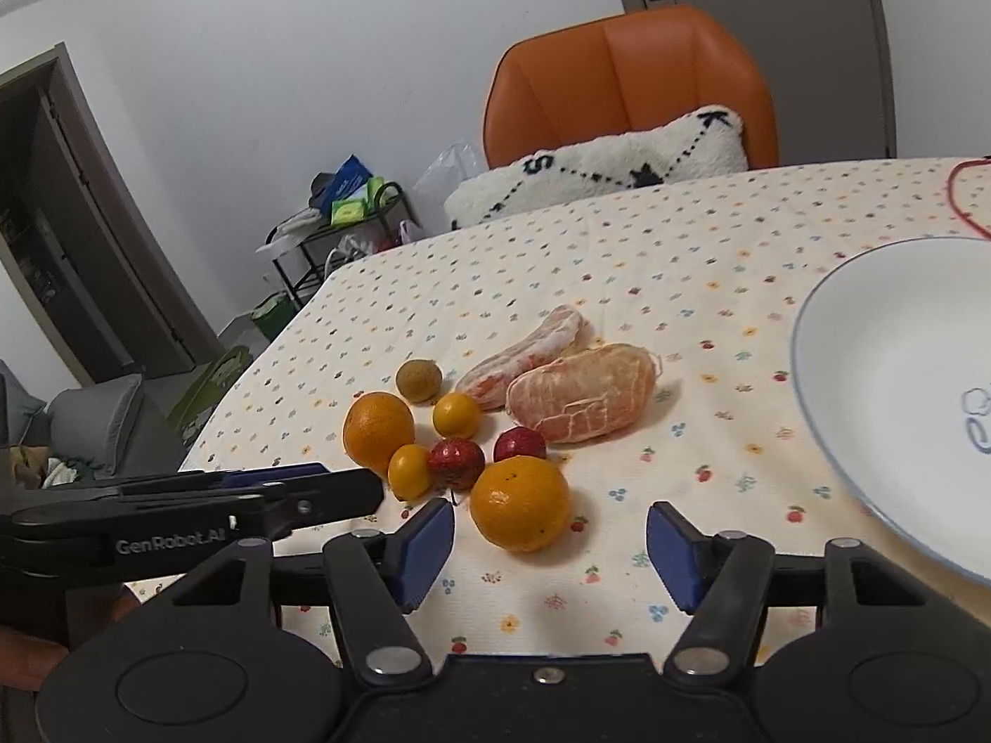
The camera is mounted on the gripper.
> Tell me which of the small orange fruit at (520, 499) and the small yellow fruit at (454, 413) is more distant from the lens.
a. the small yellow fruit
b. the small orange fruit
a
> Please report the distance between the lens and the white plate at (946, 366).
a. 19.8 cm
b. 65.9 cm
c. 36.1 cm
a
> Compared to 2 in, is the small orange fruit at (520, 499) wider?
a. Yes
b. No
b
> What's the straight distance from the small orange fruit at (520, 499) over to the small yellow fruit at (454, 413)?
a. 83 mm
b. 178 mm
a
